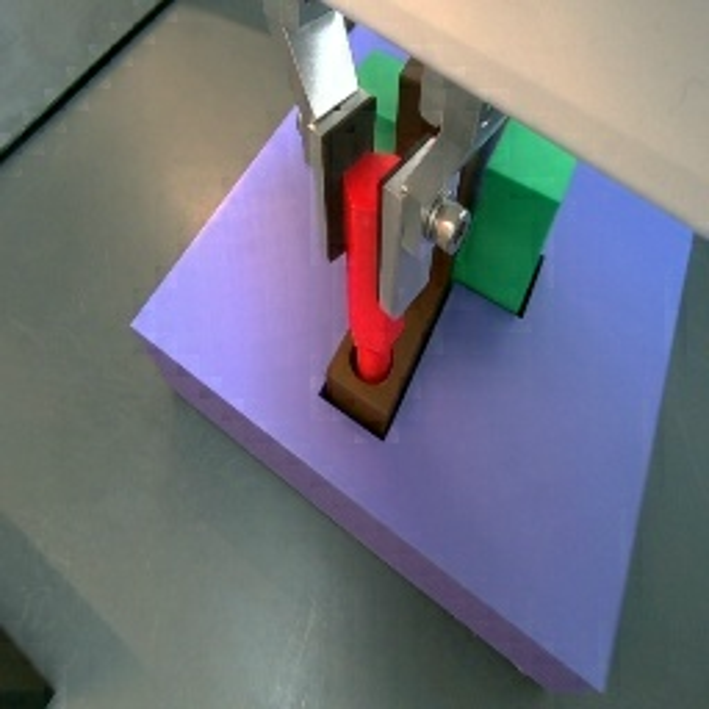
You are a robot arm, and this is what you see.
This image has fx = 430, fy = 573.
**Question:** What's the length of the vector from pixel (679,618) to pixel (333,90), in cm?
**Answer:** Taking depth into account, pixel (679,618) and pixel (333,90) are 23.4 cm apart.

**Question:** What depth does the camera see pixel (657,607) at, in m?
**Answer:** The distance from the camera to pixel (657,607) is 0.204 m.

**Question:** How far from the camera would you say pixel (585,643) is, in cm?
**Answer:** The distance between the lens and pixel (585,643) is 15.3 cm.

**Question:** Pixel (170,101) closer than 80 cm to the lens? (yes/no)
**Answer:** yes

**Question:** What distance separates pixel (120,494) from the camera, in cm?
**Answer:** From where the picture was taken, pixel (120,494) is about 23.6 cm away.

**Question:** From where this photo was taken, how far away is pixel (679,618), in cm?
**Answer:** Along the camera's viewing axis, pixel (679,618) is 20.2 cm out.

